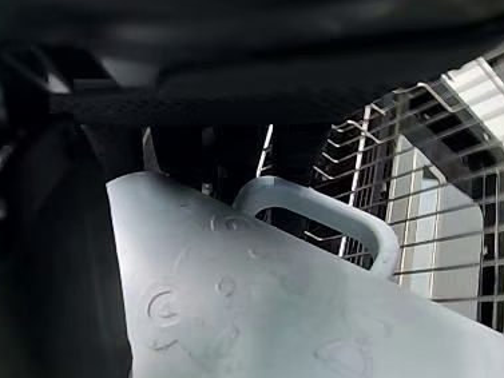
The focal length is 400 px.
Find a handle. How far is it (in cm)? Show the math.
Pixel: (269, 191)
Endpoints: (247, 185), (398, 256)
Size in pixels = √((398 − 247)² + (256 − 185)²) = 167 px
Real size ≈ 5.2 cm
Distance from the camera = focal length × real size / size in pixels = 400 × 5.2 / 167 = 12.5 cm
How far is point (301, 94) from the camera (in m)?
0.069
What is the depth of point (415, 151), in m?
0.427
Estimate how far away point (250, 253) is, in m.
0.095
